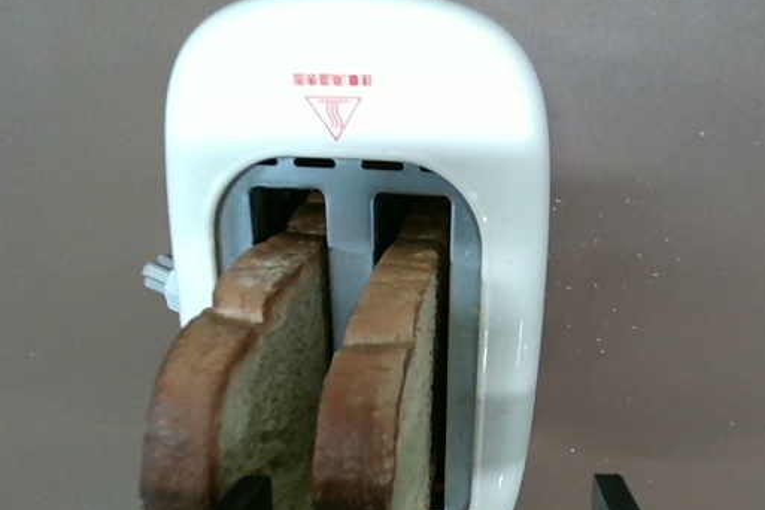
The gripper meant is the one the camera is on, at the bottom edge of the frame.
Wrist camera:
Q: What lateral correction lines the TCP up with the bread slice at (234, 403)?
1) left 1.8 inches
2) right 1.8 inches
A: 1
